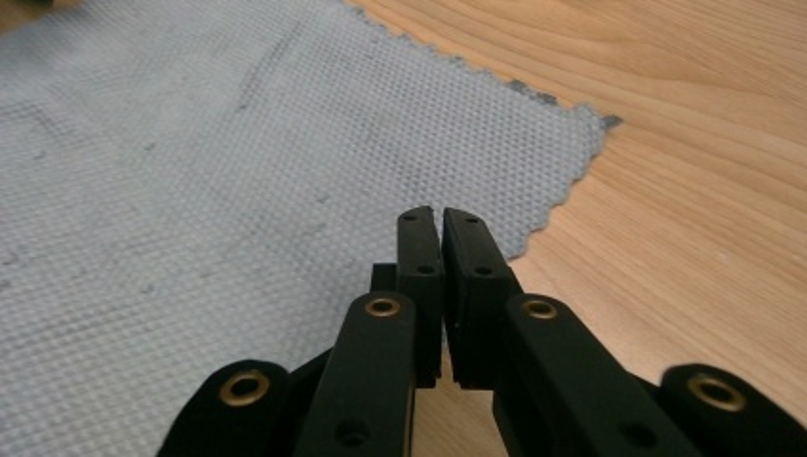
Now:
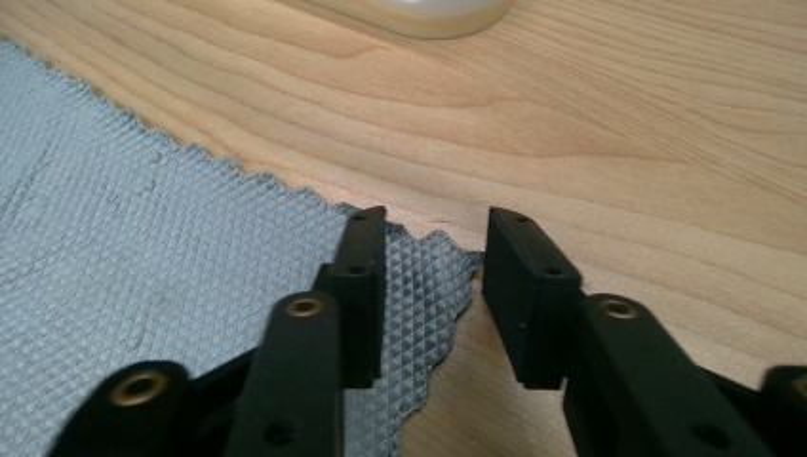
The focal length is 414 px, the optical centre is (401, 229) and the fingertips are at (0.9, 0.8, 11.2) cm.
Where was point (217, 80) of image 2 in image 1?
[414, 1]
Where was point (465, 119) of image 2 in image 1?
[599, 48]
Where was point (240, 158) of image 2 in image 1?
[437, 47]
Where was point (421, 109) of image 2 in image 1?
[565, 38]
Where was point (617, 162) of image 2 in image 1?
[715, 89]
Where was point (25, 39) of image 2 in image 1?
out of view
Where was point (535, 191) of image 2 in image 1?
[650, 97]
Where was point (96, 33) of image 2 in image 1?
out of view
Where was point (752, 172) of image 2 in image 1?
out of view
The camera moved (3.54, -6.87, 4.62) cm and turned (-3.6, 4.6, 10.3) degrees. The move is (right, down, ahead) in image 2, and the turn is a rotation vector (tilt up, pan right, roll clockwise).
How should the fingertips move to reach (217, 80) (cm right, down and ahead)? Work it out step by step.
Match in image 1: (414, 1)
Lens distortion: small
Corrected for the turn = (414, 1) rotated by (3.6, -4.6, -10.3) degrees = (336, -31)
Disparity in x = 336 − 217 = 119 px
Pixels from centre = 336 − 401 = -65 px
Depth = (focal length × move right − pixels from centre × move ahead) / disparity = (414 × 3.54 − (-65) × 4.62) / 119 = (1465.56 − (-300.3)) / 119 = 1765.86 / 119 = 14.8 cm
Right of the camera = (x − centre x) × depth / focal length = (217 − 401) × 14.8 / 414 = -6.6 cm
Down from the camera = (y − centre y) × depth / focal length = (80 − 229) × 14.8 / 414 = -5.3 cm
From the fingertips = (right, down, depth) − fingertips = (-6.6, -5.3, 14.8) − (0.9, 0.8, 11.2) = (-7.5, -6.1, 3.6) cm
If I closed now, would that point be between the fingertips? no
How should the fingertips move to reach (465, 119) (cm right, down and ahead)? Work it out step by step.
Match in image 1: (599, 48)
Lens distortion: small
Corrected for the turn = (599, 48) rotated by (3.6, -4.6, -10.3) degrees = (528, -7)
Disparity in y = -7 − 119 = -126 px
Pixels from centre = -7 − 229 = -236 px
Depth = (focal length × move down − pixels from centre × move ahead) / disparity = (414 × (-6.87) − (-236) × 4.62) / (-126) = (-2844.18 − (-1090.32)) / (-126) = -1753.86 / (-126) = 13.9 cm
Right of the camera = (x − centre x) × depth / focal length = (465 − 401) × 13.9 / 414 = 2.1 cm
Down from the camera = (y − centre y) × depth / focal length = (119 − 229) × 13.9 / 414 = -3.7 cm
From the fingertips = (right, down, depth) − fingertips = (2.1, -3.7, 13.9) − (0.9, 0.8, 11.2) = (1.2, -4.5, 2.7) cm
If I closed now, would that point be between the fingertips? no
